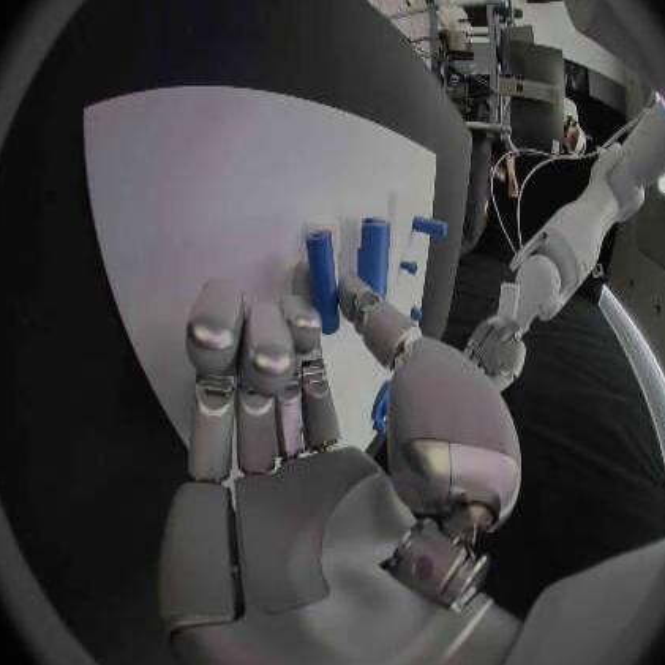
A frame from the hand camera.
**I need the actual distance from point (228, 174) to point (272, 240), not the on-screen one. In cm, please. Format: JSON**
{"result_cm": 4.1}

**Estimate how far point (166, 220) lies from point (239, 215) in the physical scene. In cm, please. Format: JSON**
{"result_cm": 3.8}

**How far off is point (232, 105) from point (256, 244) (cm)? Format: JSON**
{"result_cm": 6.4}

